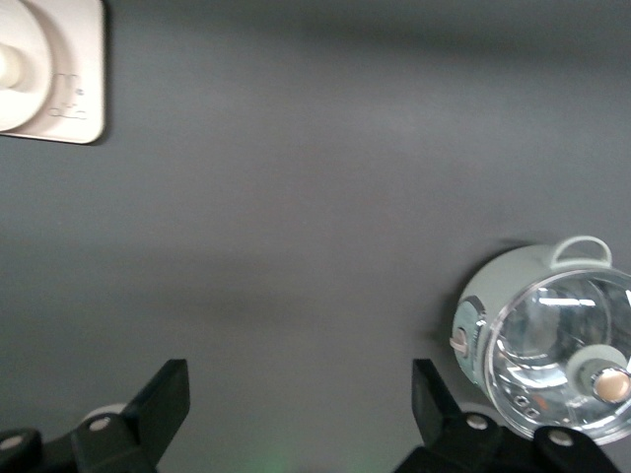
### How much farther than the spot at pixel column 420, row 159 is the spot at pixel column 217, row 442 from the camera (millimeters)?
About 109 millimetres

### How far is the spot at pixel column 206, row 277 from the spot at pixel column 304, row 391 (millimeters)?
About 252 millimetres

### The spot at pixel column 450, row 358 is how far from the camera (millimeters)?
About 620 millimetres

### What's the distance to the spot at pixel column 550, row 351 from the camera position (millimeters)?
About 567 millimetres

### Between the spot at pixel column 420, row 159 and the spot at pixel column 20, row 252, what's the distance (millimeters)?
About 654 millimetres

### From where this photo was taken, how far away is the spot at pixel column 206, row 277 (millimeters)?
About 611 millimetres

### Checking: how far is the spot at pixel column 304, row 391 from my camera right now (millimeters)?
About 643 millimetres

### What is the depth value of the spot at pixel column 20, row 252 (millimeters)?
About 616 millimetres

